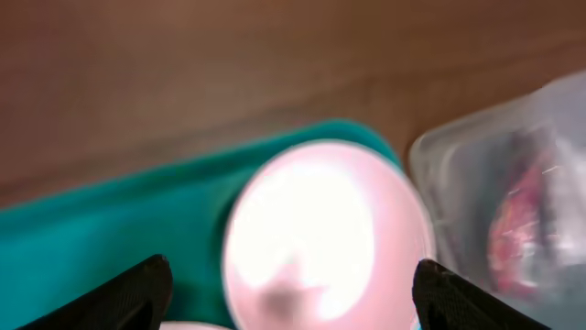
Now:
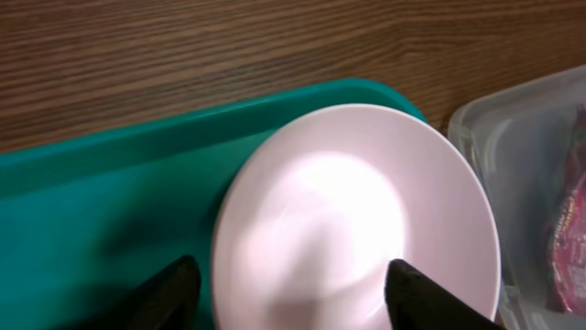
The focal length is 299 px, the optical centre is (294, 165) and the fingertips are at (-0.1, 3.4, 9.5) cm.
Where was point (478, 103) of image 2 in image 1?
[430, 133]
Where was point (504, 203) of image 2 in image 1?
[458, 208]
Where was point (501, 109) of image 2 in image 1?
[449, 137]
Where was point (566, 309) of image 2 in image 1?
[503, 290]
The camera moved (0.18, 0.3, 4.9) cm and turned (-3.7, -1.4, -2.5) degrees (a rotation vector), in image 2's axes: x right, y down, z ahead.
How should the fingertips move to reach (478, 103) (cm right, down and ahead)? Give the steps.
Same point in image 1: (430, 133)
Lens distortion: small
Without the rotation = (430, 133) rotated by (3.7, 1.4, 2.5) degrees = (442, 119)
Parallax in x = 442 - 478 = -36 px
Pixels from centre = 442 - 294 = 148 px
Depth = (focal length * move right - pixels from centre * move ahead) / parallax = (299 * 0.18 - 148 * 4.9) / (-36) = (53.82 - 725.2) / (-36) = -671.38 / (-36) = 18.6 cm
Right of the camera: about 11.6 cm
Down from the camera: about -4.0 cm
Offset = (right, down, depth) - fingertips = (11.6, -4.0, 18.6) - (-0.1, 3.4, 9.5) = (11.7, -7.4, 9.1) cm
Between the fingers? no
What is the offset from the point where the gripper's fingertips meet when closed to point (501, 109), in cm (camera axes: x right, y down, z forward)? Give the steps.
Same point in image 1: (449, 137)
Lens distortion: small
Without the rotation = (449, 137) rotated by (3.7, 1.4, 2.5) degrees = (461, 124)
Parallax in x = 461 - 501 = -40 px
Pixels from centre = 461 - 294 = 167 px
Depth = (focal length * move right - pixels from centre * move ahead) / parallax = (299 * 0.18 - 167 * 4.9) / (-40) = (53.82 - 818.3) / (-40) = -764.48 / (-40) = 19.1 cm
Right of the camera: about 13.4 cm
Down from the camera: about -3.7 cm
Offset = (right, down, depth) - fingertips = (13.4, -3.7, 19.1) - (-0.1, 3.4, 9.5) = (13.5, -7.1, 9.6) cm
Between the fingers? no
